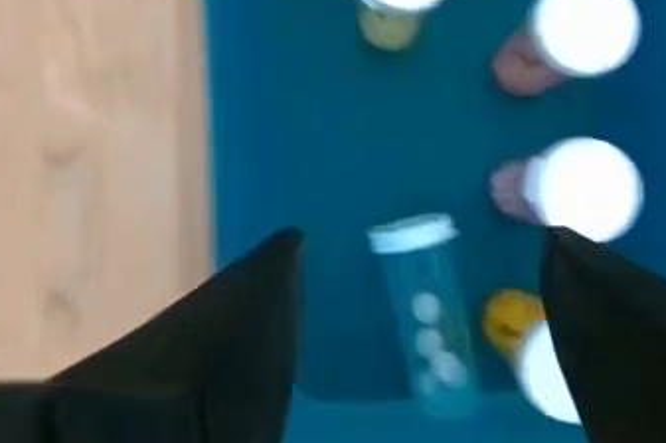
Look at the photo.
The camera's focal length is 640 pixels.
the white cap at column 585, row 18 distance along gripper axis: 6.7 centimeters
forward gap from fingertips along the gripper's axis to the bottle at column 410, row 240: 7.5 centimeters
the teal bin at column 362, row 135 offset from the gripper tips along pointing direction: 11.4 centimeters
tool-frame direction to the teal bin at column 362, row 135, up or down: down
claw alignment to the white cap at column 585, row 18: right 4.8 centimeters, up 2.8 centimeters
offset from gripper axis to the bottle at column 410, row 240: right 0.5 centimeters, down 4.0 centimeters
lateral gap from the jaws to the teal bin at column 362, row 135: left 0.9 centimeters
